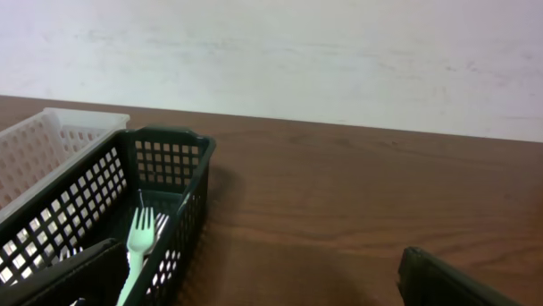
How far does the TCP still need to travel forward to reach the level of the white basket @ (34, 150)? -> Depth-wise, along the approach, the white basket @ (34, 150) lies in front of the fingers by 25 cm.
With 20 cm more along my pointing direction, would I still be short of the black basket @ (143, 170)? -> yes
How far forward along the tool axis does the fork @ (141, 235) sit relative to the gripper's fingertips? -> The fork @ (141, 235) lies ahead of the gripper tips, along the gripper axis, by 17 cm.
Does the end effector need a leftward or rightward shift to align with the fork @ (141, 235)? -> Relative to the end effector, the fork @ (141, 235) falls on the left.
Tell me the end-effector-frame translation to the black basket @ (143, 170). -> Measured from the fingertips in the tool frame, the black basket @ (143, 170) lies 15 cm to the left, 10 cm down and 26 cm forward.
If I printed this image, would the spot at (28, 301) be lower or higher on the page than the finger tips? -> The spot at (28, 301) is lower in the image.
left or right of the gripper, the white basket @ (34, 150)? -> Relative to the gripper, the white basket @ (34, 150) is on the left.
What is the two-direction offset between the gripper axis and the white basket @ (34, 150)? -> To line the gripper up with the white basket @ (34, 150) in its own frame, it should move 28 cm to the left and 7 cm down.
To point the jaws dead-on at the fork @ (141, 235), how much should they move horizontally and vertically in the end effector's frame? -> In the tool frame, pointing the fingers straight at the fork @ (141, 235) calls for a shift of 13 cm to the left and 13 cm down.
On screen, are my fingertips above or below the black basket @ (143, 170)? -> The fingertips appear below the black basket @ (143, 170) in the photo.
